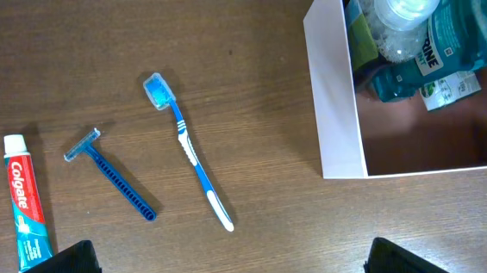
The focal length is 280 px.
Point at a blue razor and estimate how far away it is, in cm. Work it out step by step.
Position in the image: (84, 146)
Opposite edges: (79, 142), (147, 220)
Size in the image = √((147 - 79)² + (220 - 142)²) = 103 px
Actual size ≈ 10.9 cm
Distance = focal length · actual size / size in the image = 280 · 10.9 / 103 = 29.6 cm
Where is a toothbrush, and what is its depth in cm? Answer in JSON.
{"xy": [157, 89], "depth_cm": 30.2}
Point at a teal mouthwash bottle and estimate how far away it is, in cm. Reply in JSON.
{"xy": [467, 44], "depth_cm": 20.8}
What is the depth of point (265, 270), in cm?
30.5
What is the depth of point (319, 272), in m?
0.308
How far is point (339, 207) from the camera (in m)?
0.316
